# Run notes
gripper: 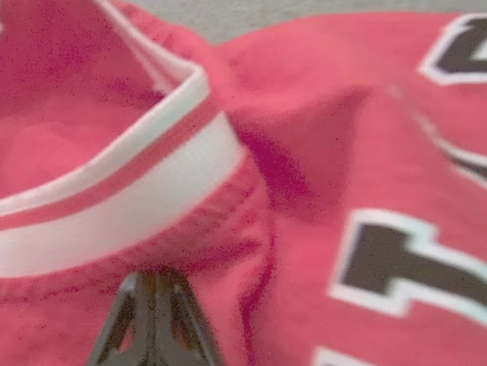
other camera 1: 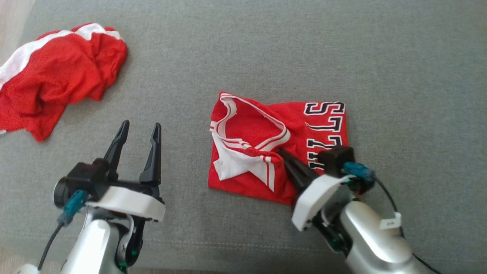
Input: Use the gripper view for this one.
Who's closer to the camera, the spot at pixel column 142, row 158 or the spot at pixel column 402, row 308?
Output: The spot at pixel column 402, row 308
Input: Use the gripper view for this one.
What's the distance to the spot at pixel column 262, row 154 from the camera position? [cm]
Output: About 10.7 cm
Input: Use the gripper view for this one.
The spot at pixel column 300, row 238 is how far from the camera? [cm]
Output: About 9.8 cm
